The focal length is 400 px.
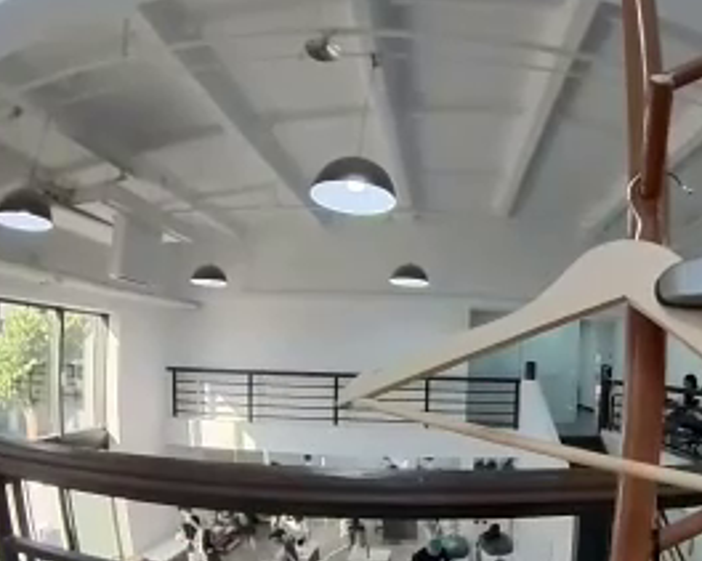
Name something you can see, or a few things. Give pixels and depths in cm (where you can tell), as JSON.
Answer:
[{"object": "rack", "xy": [642, 445], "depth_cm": 21.9}, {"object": "hanger", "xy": [541, 309]}]

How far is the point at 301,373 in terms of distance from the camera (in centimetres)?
636.4

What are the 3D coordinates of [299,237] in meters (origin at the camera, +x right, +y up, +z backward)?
(-0.790, 0.647, -6.607)

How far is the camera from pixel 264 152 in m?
4.93

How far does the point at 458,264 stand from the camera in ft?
19.76

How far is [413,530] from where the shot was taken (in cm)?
535.0

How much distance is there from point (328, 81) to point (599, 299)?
4137 millimetres

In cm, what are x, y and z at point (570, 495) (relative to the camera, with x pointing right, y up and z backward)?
(34.6, -35.8, -53.2)

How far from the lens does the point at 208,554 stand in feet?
18.74

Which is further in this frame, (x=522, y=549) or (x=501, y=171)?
(x=501, y=171)

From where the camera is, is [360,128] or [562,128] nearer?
[562,128]

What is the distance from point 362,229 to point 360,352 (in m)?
1.85

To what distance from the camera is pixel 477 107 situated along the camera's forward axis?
4.06 m

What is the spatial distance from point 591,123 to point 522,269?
2.56m

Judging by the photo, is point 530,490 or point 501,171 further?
point 501,171

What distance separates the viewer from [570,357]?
595.9cm

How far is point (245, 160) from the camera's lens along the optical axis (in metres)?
5.37

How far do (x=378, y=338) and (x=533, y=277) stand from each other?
2.54 m
